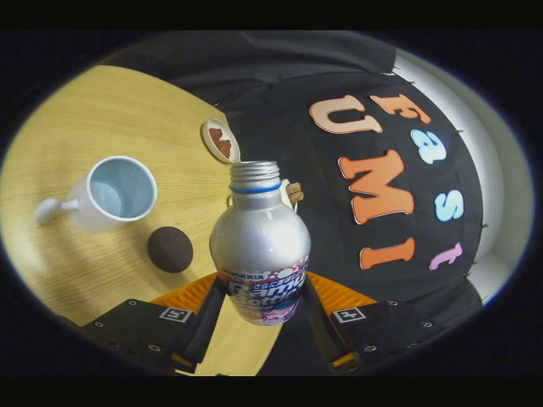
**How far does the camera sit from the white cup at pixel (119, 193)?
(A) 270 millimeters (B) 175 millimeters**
B

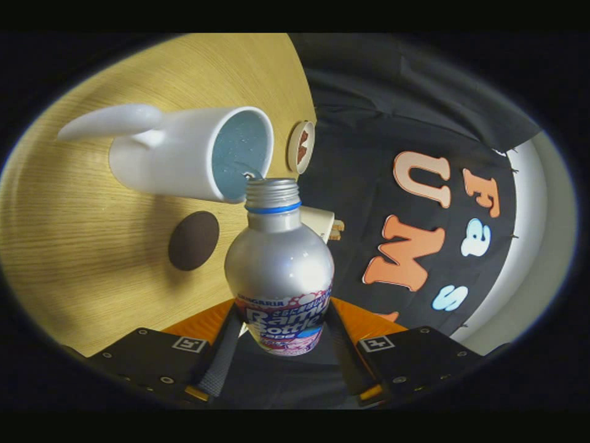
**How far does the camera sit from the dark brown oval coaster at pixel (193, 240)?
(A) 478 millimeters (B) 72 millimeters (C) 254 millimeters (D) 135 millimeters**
C

